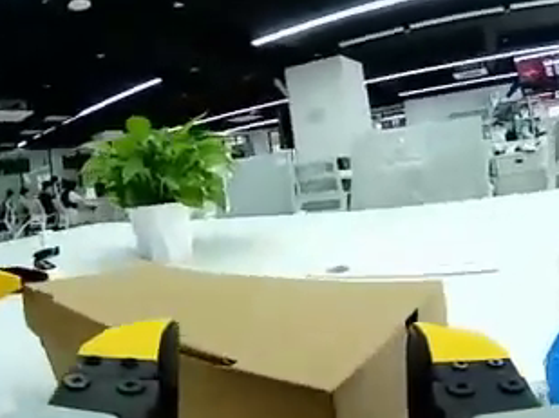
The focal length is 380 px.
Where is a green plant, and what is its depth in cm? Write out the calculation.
Location: (154, 165)
Edge pixels: (157, 129), (157, 203)
Size in pixels = 203 - 129 = 74 px
Physical size ≈ 16.9 cm
Depth = focal length * physical size / size in pixels = 380 * 16.9 / 74 = 86.8 cm
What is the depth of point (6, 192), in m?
4.90
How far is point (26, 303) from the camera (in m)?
0.24
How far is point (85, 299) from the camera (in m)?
0.21
